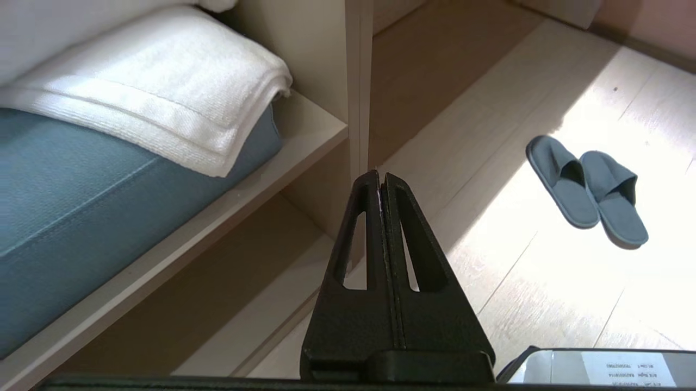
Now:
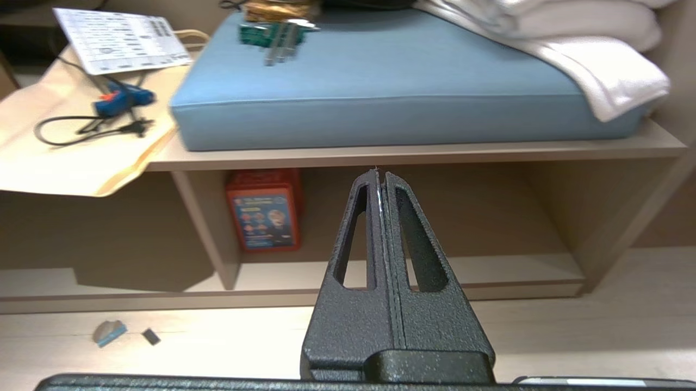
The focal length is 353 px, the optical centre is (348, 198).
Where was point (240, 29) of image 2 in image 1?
out of view
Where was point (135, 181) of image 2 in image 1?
out of view
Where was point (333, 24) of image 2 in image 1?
out of view
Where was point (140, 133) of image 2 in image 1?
out of view
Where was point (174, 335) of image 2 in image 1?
out of view
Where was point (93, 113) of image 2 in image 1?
out of view
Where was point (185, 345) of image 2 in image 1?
out of view
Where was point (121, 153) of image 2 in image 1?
out of view
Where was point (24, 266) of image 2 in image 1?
out of view
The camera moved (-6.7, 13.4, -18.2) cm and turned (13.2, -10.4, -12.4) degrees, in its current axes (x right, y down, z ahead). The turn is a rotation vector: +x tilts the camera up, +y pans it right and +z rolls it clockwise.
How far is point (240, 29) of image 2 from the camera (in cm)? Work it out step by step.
Same point in image 1: out of view, so can't triangulate
Estimated depth ~ 62.3 cm
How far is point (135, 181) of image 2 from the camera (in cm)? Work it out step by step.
Same point in image 1: out of view, so can't triangulate
Estimated depth ~ 102.9 cm
